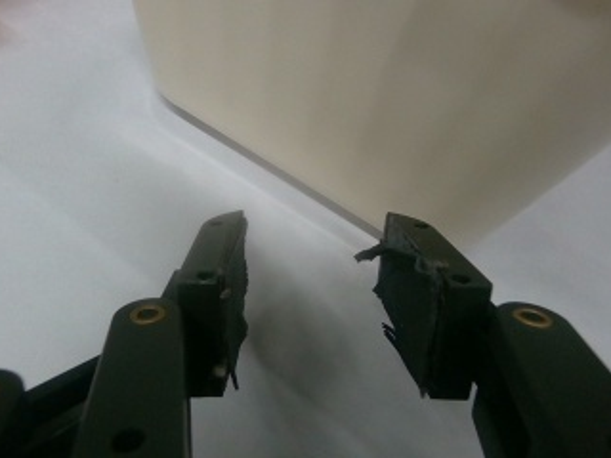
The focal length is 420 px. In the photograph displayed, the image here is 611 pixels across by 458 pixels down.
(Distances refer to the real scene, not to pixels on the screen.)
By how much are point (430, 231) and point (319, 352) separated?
0.047 m

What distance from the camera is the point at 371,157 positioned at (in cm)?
11.0

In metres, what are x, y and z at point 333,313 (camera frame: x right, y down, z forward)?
(0.008, 0.025, 0.125)

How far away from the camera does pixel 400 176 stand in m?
0.110

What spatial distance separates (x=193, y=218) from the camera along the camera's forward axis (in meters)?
0.132

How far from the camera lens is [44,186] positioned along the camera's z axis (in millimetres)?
127

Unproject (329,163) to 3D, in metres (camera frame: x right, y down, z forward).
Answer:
(0.007, -0.019, 0.121)

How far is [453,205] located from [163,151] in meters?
0.097

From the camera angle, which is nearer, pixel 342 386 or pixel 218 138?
pixel 342 386

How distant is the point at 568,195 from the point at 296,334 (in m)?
0.128

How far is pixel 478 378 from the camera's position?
74 millimetres

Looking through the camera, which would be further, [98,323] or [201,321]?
[98,323]

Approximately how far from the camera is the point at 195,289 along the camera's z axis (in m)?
0.070

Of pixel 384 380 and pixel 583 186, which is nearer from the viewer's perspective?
pixel 384 380

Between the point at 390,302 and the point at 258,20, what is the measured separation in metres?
0.072

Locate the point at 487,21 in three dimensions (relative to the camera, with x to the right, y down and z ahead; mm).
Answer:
(30, -34, 71)

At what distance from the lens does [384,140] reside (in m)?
0.103

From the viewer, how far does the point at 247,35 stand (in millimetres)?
102

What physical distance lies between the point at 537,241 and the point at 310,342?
95 millimetres

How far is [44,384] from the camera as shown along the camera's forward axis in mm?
59

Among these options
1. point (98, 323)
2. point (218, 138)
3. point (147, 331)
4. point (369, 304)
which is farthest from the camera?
point (218, 138)

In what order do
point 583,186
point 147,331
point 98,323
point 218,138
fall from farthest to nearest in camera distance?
point 583,186 → point 218,138 → point 98,323 → point 147,331

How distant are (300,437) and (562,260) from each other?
113 millimetres
